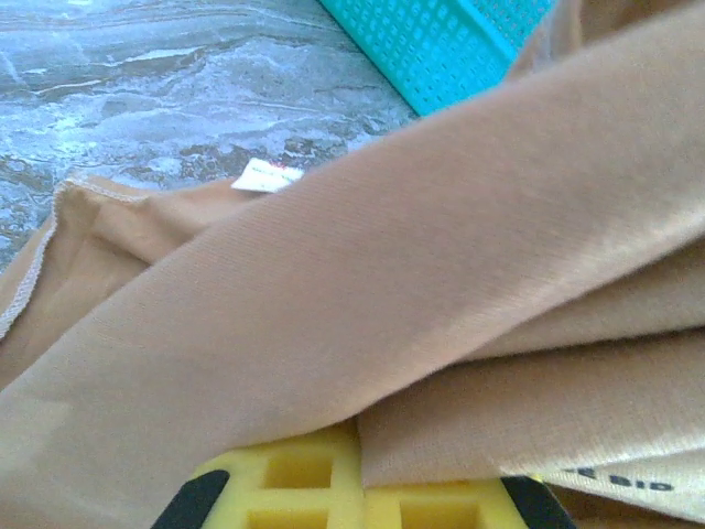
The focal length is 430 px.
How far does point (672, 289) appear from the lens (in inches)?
2.16

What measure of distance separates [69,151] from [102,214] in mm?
52

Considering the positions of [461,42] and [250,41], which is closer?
[461,42]

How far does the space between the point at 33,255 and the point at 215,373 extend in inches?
7.12

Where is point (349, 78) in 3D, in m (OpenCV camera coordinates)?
(-0.007, -0.157, 0.362)

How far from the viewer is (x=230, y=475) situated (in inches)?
2.48

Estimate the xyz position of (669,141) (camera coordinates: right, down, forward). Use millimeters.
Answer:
(34, -14, 47)

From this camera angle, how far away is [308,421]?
82 mm

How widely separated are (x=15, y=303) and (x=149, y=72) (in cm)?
16.9

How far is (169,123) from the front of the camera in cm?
26.5

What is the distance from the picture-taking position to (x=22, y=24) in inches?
10.01

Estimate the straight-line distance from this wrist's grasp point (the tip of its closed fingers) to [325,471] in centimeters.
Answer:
2.5

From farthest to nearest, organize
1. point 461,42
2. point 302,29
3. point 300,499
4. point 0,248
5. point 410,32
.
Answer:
point 302,29 > point 410,32 > point 461,42 > point 0,248 > point 300,499

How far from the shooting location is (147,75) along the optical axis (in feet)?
0.904

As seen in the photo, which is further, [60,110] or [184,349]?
[60,110]

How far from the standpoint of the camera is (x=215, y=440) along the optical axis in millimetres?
72

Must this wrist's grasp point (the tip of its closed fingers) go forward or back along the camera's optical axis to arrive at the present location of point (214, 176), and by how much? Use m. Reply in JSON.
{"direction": "forward", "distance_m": 0.169}

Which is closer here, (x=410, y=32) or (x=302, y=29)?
(x=410, y=32)

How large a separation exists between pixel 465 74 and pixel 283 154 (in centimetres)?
14.3

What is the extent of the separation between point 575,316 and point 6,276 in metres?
0.228

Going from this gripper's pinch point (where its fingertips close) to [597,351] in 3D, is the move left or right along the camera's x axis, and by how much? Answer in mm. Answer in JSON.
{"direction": "right", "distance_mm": 33}

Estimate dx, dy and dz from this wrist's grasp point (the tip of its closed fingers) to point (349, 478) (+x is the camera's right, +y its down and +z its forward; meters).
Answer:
(-0.002, -0.004, -0.031)

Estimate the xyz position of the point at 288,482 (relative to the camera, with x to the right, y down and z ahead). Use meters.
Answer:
(-0.011, 0.035, 0.069)

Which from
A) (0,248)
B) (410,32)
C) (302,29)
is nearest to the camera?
(0,248)

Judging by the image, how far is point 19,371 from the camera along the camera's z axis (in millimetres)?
176

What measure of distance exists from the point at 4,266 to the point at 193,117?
13.7 centimetres

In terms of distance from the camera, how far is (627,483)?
66 mm
